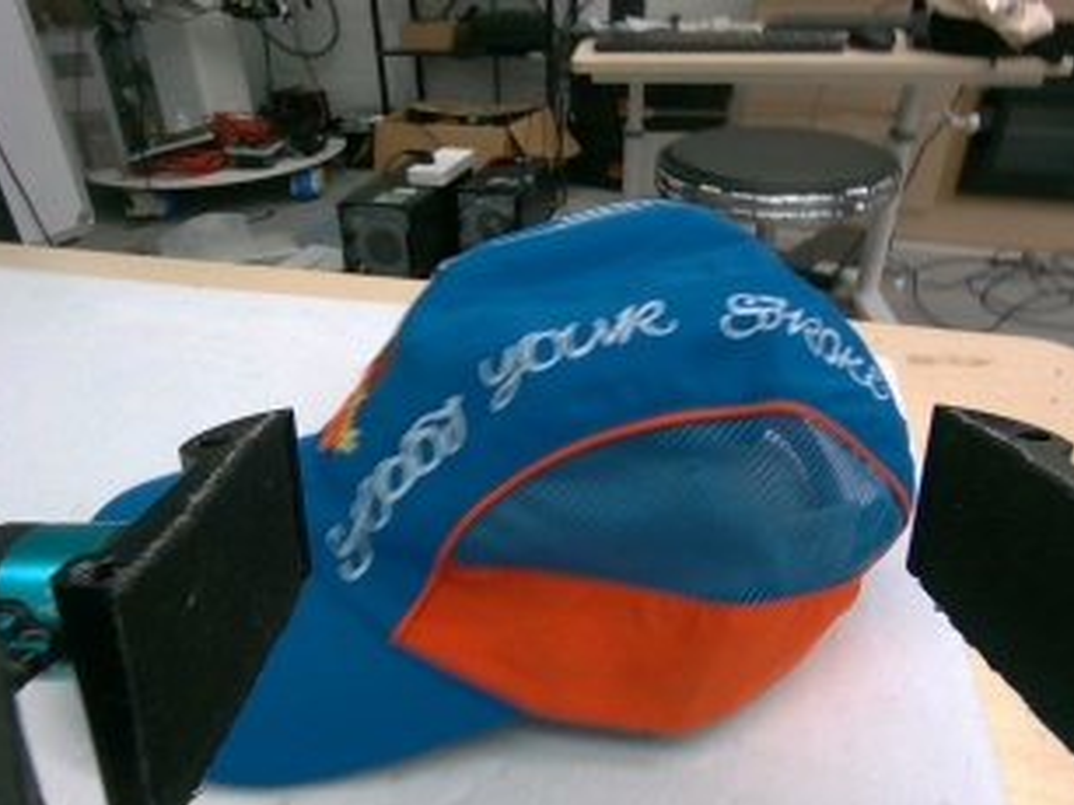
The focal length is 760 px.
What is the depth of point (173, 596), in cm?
6.9
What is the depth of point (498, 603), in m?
0.191
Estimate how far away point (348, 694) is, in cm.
19.4
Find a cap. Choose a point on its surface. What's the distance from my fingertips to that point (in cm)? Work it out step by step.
Where the fingertips would meet: at (588, 477), depth: about 11.2 cm
Cap: at (606, 467), depth: about 17.8 cm
Forward = object depth - fingertip depth = 17.8 - 11.2 = 6.6 cm
Right of the fingertips: about 1.0 cm
Down from the fingertips: about 0.3 cm
Distance = sqrt(forward^2 + right^2 + down^2) = sqrt(6.6^2 + 1.0^2 + 0.3^2) = 6.7 cm
